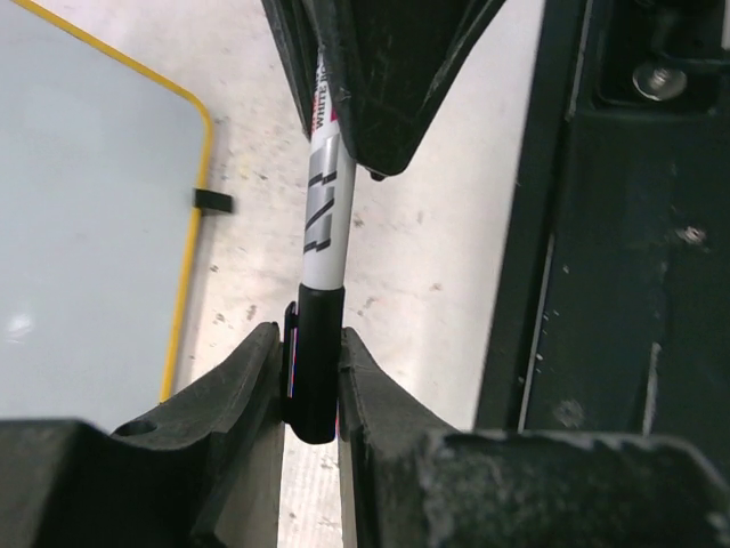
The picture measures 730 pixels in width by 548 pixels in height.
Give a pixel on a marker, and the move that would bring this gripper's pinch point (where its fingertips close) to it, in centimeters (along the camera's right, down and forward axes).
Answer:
(324, 217), offset (0.8, -3.1, -4.4)

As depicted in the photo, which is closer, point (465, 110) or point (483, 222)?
point (483, 222)

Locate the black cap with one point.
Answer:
(313,383)

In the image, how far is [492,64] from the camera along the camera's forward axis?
0.362 metres

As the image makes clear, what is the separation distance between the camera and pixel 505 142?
0.344 metres

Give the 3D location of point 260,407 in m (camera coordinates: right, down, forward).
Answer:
(-0.018, 0.023, 0.083)

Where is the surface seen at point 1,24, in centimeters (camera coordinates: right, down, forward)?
(-19.6, -13.5, 25.0)

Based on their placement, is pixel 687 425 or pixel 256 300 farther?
pixel 256 300

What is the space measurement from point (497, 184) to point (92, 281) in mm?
262

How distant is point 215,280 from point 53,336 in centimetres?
11.4

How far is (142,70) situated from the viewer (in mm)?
313

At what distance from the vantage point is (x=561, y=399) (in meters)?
0.297

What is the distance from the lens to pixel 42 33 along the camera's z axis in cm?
26.5

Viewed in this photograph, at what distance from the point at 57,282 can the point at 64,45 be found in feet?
0.458

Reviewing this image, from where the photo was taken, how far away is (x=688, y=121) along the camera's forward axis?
329 mm

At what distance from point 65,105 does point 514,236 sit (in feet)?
0.936

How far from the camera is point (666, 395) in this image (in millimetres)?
288

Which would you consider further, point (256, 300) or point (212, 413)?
point (256, 300)

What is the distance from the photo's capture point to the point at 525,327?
1.024ft
